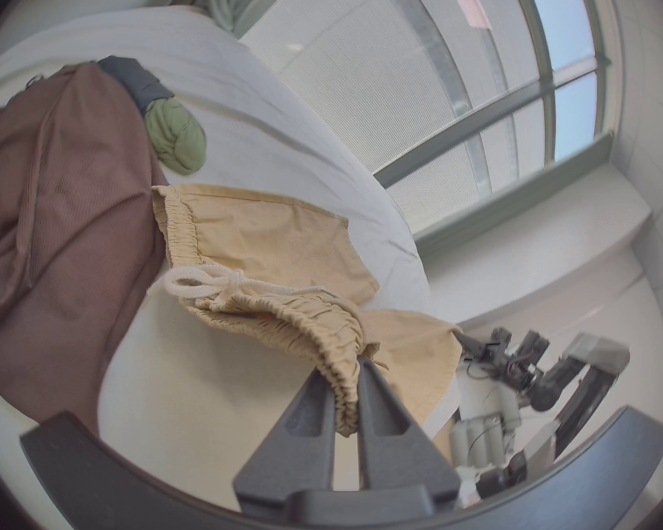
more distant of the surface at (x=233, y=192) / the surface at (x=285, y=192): the surface at (x=285, y=192)
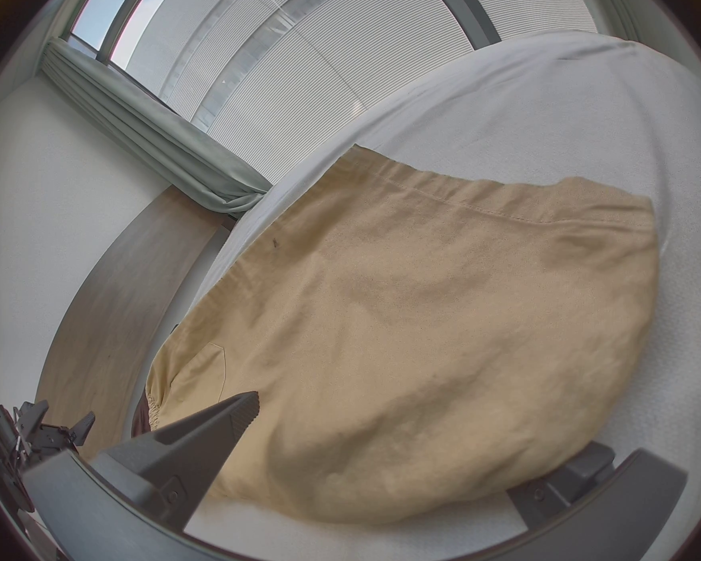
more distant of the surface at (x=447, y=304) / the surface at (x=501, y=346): the surface at (x=447, y=304)
